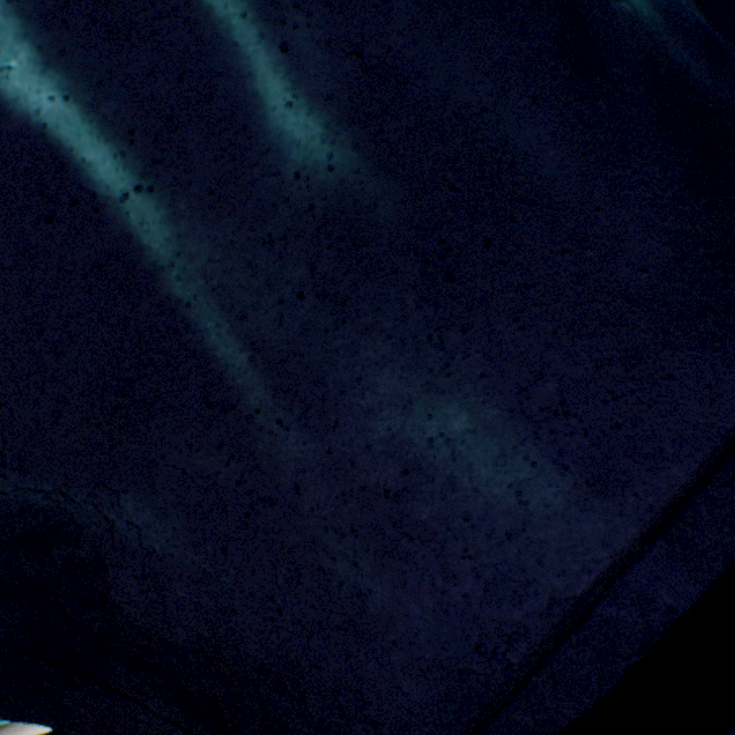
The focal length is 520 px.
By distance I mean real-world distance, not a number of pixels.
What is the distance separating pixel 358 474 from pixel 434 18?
0.73 metres

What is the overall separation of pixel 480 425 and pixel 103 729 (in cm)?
113

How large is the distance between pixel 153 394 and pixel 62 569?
0.37 metres

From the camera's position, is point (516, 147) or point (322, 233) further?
point (516, 147)

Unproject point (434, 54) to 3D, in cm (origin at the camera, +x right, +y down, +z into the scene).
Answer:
(11, -49, 89)

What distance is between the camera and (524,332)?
80 centimetres

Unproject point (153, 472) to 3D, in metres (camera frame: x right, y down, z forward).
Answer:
(-0.34, 0.17, 0.81)

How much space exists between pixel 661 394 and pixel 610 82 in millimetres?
550

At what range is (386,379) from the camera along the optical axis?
795 millimetres

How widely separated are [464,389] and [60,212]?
65 cm

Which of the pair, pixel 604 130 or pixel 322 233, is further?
pixel 604 130

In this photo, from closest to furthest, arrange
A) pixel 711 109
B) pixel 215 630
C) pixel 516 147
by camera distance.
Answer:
pixel 215 630
pixel 516 147
pixel 711 109

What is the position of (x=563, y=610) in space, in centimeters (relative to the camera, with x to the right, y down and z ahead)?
(28, 35, 71)

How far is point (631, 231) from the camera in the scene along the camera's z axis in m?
0.86

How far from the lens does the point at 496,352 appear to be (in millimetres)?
793

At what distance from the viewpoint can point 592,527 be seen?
73 cm

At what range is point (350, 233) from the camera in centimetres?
82

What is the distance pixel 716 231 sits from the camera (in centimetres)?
87

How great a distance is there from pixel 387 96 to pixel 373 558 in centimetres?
71

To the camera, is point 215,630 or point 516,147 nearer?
point 215,630

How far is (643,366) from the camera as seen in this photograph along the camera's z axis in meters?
0.79

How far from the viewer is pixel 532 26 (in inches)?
36.7

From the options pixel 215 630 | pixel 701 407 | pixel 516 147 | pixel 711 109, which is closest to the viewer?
pixel 701 407
